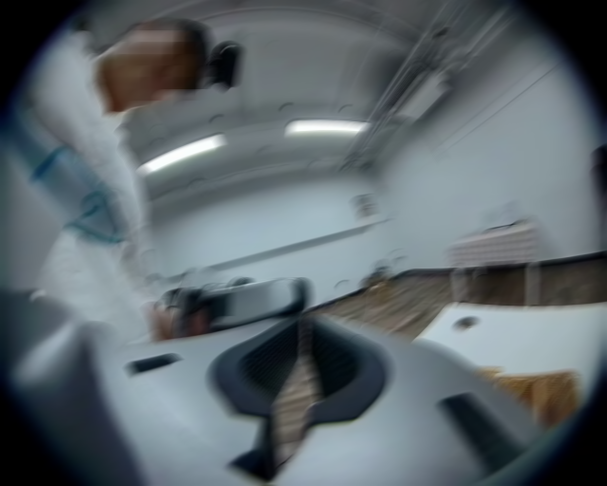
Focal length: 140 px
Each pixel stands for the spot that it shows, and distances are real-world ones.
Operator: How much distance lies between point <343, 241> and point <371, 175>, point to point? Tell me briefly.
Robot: Around 2.06m.
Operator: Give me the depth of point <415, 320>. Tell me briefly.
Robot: Roughly 1.33m.
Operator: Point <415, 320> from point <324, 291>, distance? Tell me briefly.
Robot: Roughly 1.74m.
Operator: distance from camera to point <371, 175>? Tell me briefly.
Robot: Approximately 3.38m.
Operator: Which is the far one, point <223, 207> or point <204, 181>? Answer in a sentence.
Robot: Point <223, 207> is further.
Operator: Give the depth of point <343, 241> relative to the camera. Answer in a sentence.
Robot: Its depth is about 3.01m.
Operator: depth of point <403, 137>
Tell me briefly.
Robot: About 2.14m.
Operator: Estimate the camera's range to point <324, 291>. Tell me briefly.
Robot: Roughly 2.80m from the viewpoint.
